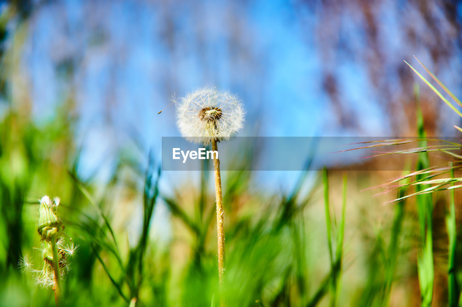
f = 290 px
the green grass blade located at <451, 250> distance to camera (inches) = 6.7
